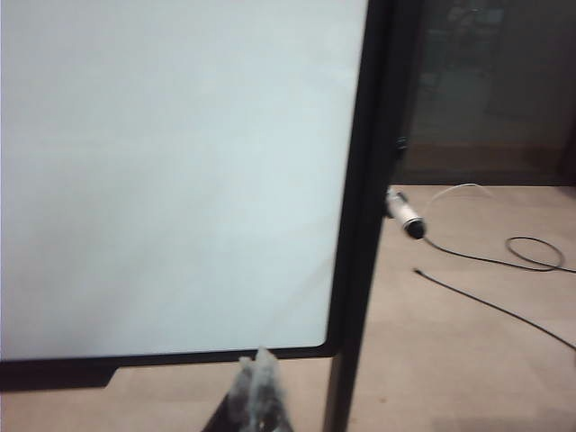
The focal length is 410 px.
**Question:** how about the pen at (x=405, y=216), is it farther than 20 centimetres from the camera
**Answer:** yes

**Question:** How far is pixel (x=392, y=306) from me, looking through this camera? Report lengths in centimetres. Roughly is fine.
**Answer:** approx. 154 centimetres

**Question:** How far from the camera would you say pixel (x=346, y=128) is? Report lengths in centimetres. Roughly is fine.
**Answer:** approx. 33 centimetres

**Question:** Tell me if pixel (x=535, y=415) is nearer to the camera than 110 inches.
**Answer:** yes

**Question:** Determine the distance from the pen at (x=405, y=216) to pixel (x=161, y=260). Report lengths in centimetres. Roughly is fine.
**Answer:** approx. 21 centimetres

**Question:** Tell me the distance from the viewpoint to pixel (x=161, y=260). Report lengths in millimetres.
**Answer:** approx. 364 millimetres

